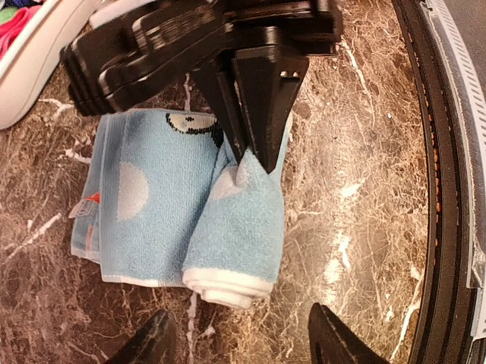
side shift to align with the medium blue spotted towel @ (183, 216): left 0.04 m
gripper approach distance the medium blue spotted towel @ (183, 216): 0.09 m
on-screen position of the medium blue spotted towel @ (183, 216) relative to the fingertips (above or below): above
